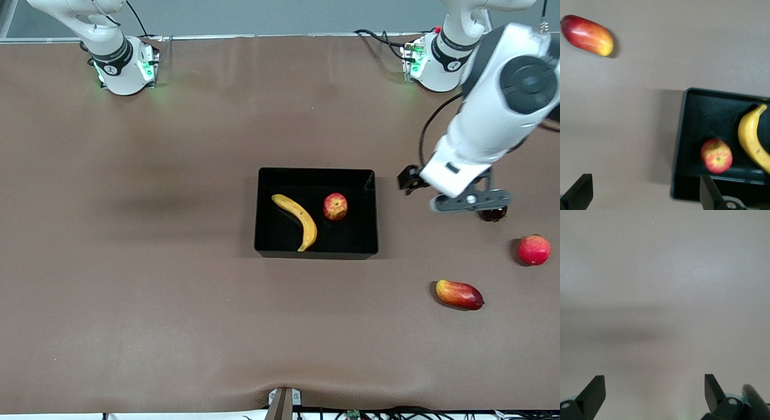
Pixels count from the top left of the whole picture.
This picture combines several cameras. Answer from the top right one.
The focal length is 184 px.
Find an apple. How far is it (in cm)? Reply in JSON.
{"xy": [717, 156], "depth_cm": 40.6}
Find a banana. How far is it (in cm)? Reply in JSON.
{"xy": [755, 144], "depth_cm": 43.0}
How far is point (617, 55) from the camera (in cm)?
43.8
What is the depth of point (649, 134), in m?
0.472
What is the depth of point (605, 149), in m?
0.482
